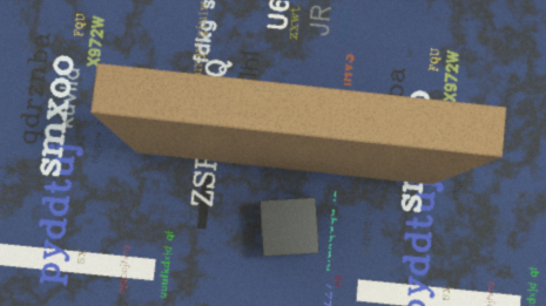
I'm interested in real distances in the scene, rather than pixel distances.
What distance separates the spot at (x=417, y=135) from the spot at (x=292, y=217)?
5.4 in
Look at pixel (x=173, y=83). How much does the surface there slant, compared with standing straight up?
90 deg
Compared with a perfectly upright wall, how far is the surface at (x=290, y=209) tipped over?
90 deg
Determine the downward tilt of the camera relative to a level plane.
82 deg
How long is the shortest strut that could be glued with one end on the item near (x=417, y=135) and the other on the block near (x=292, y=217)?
0.9 in
